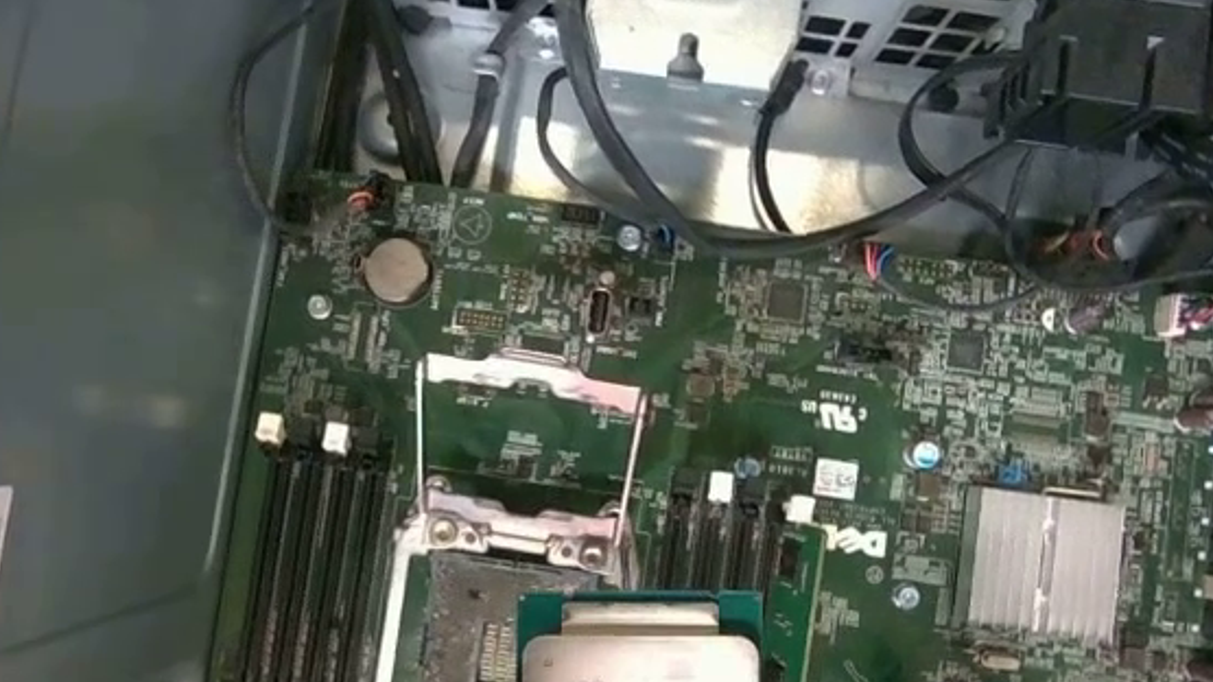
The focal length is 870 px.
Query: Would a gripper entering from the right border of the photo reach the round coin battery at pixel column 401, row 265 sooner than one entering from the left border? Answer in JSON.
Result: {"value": "no"}
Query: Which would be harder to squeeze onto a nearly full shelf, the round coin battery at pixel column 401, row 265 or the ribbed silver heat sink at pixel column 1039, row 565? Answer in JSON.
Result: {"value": "the ribbed silver heat sink"}
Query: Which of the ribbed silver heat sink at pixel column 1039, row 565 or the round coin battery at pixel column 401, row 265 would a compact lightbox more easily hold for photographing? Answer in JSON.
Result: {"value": "the round coin battery"}
